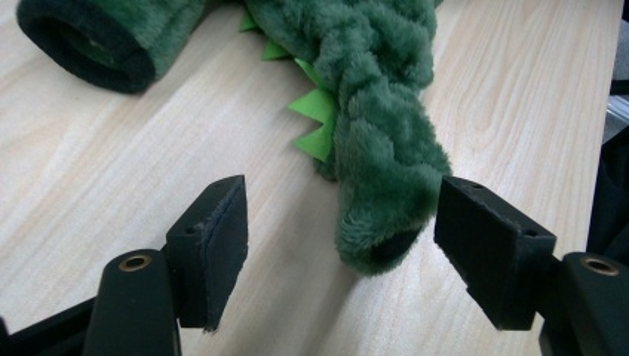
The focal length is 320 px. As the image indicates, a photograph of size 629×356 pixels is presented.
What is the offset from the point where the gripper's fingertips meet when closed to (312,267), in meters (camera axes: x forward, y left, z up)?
(0.018, 0.011, -0.029)

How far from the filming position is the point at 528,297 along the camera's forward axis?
0.069 m

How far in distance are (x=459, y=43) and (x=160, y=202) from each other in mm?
188

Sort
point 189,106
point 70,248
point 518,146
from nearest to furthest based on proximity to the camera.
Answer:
1. point 70,248
2. point 189,106
3. point 518,146

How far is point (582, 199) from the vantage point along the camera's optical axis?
16.9 centimetres

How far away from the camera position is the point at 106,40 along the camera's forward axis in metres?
0.118

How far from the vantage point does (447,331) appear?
0.434 ft

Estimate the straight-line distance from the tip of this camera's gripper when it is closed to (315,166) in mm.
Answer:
38

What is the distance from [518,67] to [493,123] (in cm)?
5.1

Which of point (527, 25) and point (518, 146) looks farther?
point (527, 25)

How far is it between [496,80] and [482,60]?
0.052 feet

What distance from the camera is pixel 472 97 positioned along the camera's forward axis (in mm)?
181

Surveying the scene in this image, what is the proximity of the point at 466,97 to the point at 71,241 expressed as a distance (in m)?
0.199

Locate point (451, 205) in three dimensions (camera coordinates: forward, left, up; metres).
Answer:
(0.087, -0.037, -0.007)

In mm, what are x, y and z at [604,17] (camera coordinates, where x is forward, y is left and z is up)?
(232, -210, 117)

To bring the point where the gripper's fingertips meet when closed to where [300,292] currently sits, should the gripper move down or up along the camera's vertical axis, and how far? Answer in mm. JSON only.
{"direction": "down", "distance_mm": 38}

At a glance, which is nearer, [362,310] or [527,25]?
[362,310]

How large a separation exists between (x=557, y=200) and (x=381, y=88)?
13.0 centimetres

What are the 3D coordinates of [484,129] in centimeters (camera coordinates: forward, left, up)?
(17.4, -9.2, 2.6)

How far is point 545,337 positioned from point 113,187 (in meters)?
0.146

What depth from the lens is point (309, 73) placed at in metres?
0.149

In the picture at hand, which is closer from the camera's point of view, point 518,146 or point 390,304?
point 390,304

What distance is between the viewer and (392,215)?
85mm

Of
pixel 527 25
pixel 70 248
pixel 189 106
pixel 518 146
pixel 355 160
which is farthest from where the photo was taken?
pixel 527 25

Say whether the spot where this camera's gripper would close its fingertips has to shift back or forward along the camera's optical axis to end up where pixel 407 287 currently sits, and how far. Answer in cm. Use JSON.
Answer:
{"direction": "forward", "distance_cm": 2.2}

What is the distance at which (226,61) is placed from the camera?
16.0cm

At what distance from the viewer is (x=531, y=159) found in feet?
0.567
